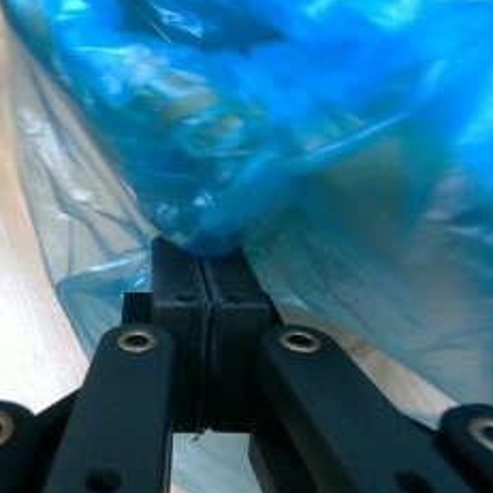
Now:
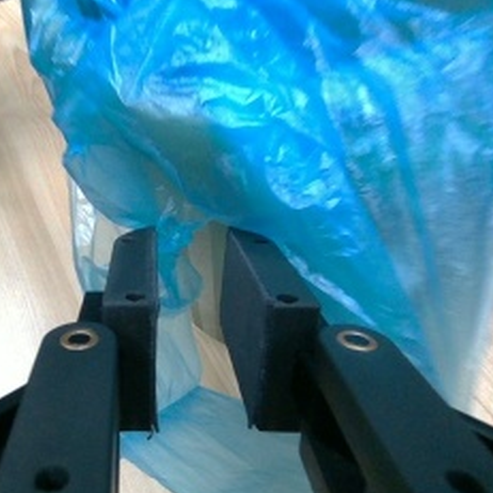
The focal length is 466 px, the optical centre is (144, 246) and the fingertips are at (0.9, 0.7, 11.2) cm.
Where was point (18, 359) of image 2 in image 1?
[7, 358]
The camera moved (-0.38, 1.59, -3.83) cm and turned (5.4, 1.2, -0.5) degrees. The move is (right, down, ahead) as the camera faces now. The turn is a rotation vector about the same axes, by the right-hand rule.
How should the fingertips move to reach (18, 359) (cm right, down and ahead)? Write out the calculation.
Match in image 1: (7, 358)
Lens distortion: small
Corrected for the turn = (7, 358) rotated by (-5.4, -1.2, 0.5) degrees = (-9, 405)
Disparity in y = 405 - 359 = 46 px
Pixels from centre = 405 - 246 = 159 px
Depth = (focal length × move down - pixels from centre × move ahead) / disparity = (466 × 1.59 - 159 × (-3.83)) / 46 = (740.94 - (-608.97)) / 46 = 1349.91 / 46 = 29.3 cm
Right of the camera = (x - centre x) × depth / focal length = (18 - 144) × 29.3 / 466 = -7.9 cm
Down from the camera = (y - centre y) × depth / focal length = (359 - 246) × 29.3 / 466 = 7.1 cm
Offset = (right, down, depth) - fingertips = (-7.9, 7.1, 29.3) - (0.9, 0.7, 11.2) = (-8.8, 6.4, 18.1) cm
Between the fingers? no
